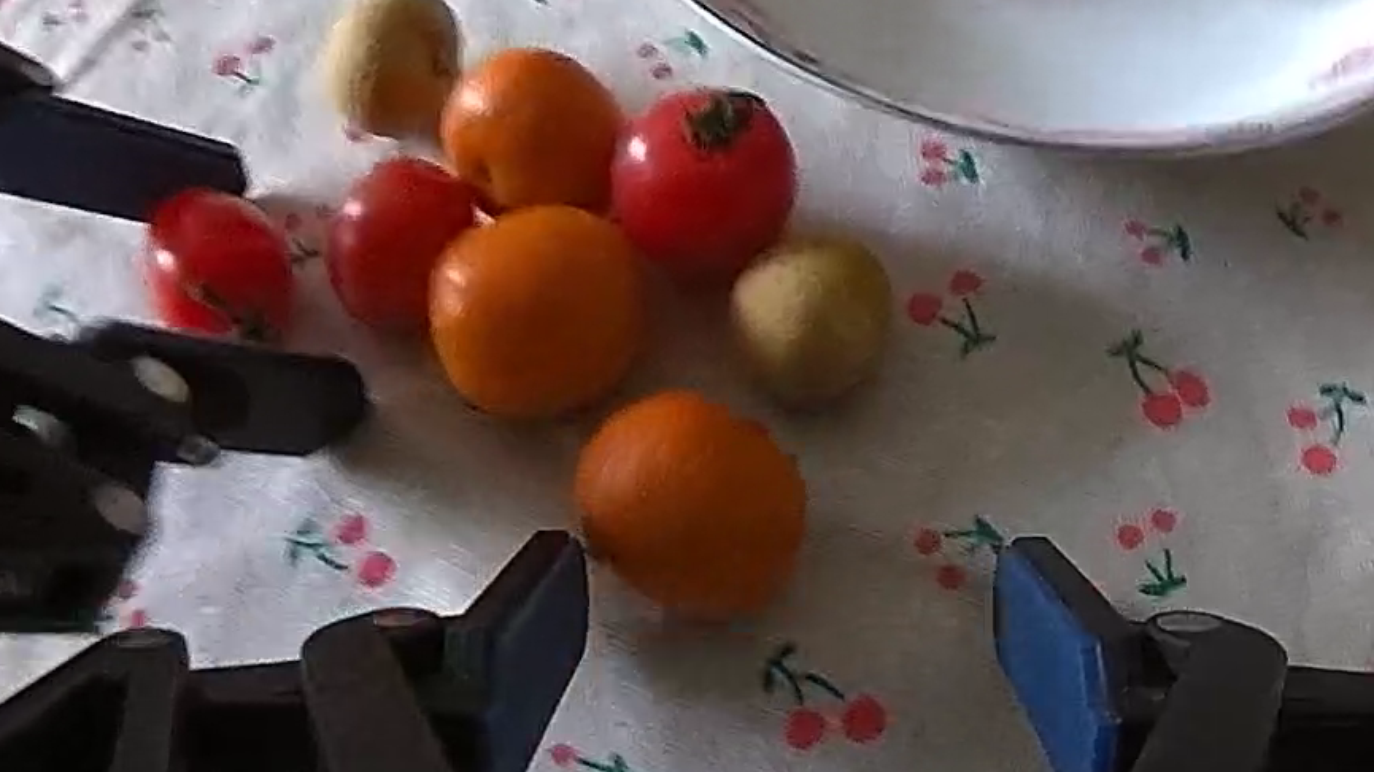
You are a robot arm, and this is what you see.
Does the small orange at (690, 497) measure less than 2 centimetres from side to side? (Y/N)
N
